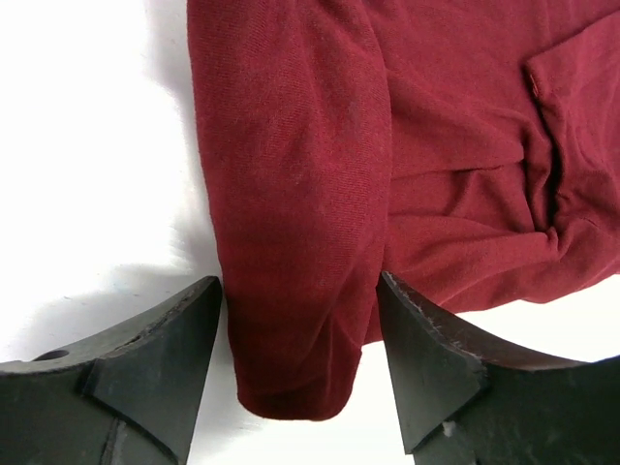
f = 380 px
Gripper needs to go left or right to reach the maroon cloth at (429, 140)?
Should be right.
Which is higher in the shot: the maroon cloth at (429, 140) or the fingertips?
The maroon cloth at (429, 140) is higher in the shot.
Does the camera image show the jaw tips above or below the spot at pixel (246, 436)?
The jaw tips appear above the spot at pixel (246, 436) in the camera image.
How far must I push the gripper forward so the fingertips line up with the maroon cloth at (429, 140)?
The maroon cloth at (429, 140): 7 centimetres.
